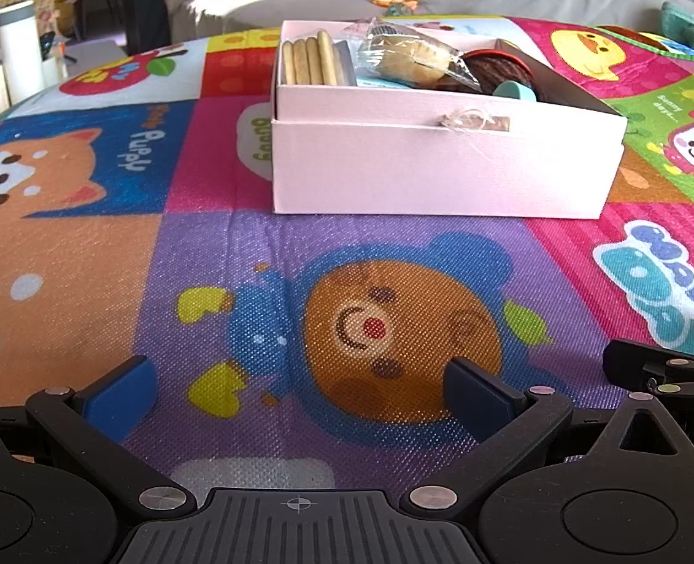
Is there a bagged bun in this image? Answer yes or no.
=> yes
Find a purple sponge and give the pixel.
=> I can't spot any purple sponge.
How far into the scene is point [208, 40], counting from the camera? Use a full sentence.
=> As far as I can tell, point [208, 40] is 44.1 centimetres from the camera.
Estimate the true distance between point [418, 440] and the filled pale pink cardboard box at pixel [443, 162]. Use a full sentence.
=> Going straight from point [418, 440] to the filled pale pink cardboard box at pixel [443, 162] covers 13.7 centimetres.
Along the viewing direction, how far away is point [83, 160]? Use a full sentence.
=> In camera coordinates, point [83, 160] has a depth of 26.7 centimetres.
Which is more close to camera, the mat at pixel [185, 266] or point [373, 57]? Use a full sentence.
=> Comparing the mat at pixel [185, 266] and point [373, 57], the smaller distance from the camera belongs to the mat at pixel [185, 266].
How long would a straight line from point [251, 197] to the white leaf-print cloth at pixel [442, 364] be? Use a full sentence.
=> No white leaf-print cloth in view, so I can't say.
